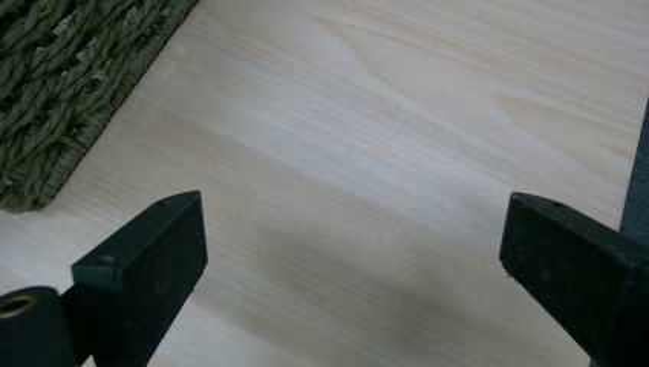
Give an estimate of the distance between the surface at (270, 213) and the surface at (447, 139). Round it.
0.08 m
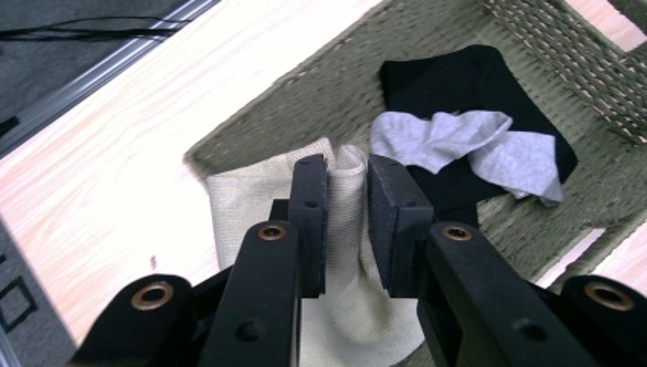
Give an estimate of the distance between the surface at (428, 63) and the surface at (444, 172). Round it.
0.13 m
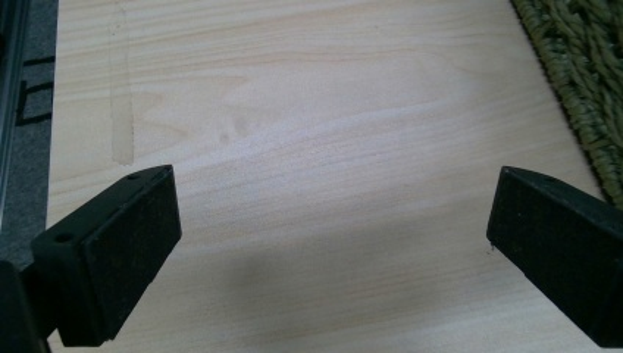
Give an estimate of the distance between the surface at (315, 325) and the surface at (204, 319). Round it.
0.04 m
